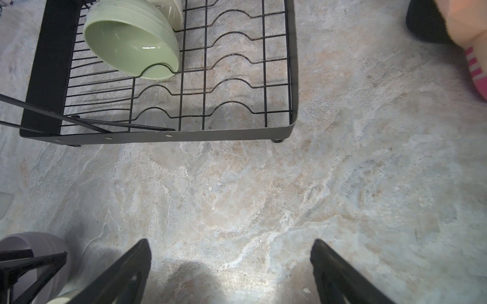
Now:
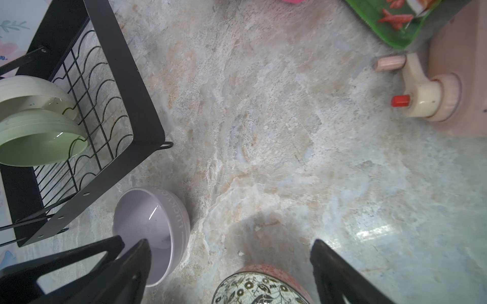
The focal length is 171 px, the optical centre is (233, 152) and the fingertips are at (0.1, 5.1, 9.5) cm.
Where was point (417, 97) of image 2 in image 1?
out of view
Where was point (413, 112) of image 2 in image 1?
out of view
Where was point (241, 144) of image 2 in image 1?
[360, 188]
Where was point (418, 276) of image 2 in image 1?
out of view
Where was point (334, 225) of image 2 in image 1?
out of view
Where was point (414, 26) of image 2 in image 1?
out of view
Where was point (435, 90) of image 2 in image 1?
out of view
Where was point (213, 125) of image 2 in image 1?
[337, 151]
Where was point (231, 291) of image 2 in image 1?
out of view
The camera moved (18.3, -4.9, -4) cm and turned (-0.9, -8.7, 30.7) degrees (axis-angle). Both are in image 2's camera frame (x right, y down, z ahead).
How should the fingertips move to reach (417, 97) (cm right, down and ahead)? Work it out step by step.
Same point in image 1: out of view, so can't triangulate
Estimated depth ≈ 13.4 cm
Right of the camera ≈ 14.6 cm
Down from the camera ≈ -4.0 cm
From the fingertips = (right, down, depth) - fingertips = (14.6, -4.0, 13.4) - (0.1, 5.1, 9.5) = (14.5, -9.1, 3.9) cm
Is that point where the fingertips would close? no
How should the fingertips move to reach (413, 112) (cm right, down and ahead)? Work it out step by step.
Same point in image 1: out of view, so can't triangulate
Estimated depth ≈ 14.0 cm
Right of the camera ≈ 14.9 cm
Down from the camera ≈ -3.1 cm
From the fingertips = (right, down, depth) - fingertips = (14.9, -3.1, 14.0) - (0.1, 5.1, 9.5) = (14.8, -8.2, 4.5) cm
Is that point where the fingertips would close? no
